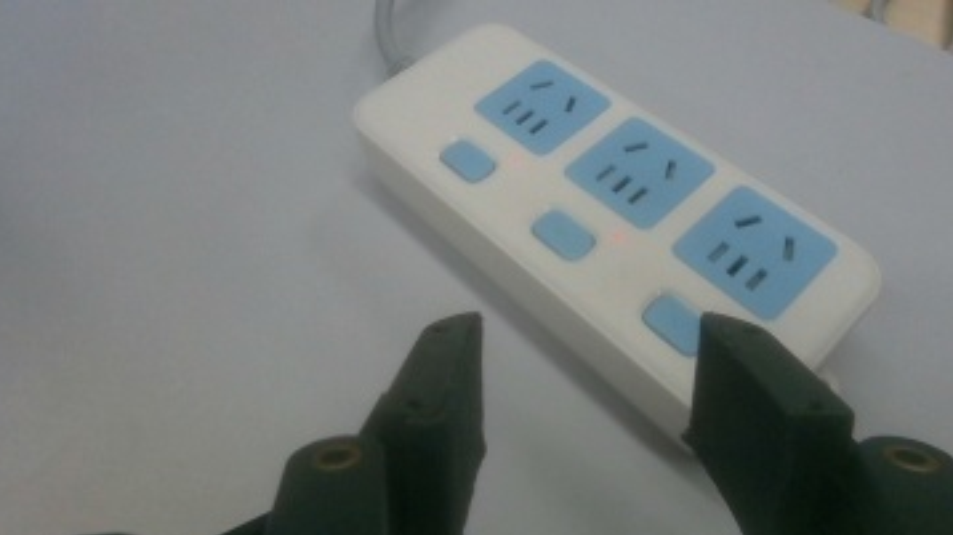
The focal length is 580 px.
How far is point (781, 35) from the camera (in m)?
0.249
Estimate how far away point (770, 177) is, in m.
0.212
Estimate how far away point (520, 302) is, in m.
0.184
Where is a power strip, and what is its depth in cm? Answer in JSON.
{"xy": [616, 240], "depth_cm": 16.5}
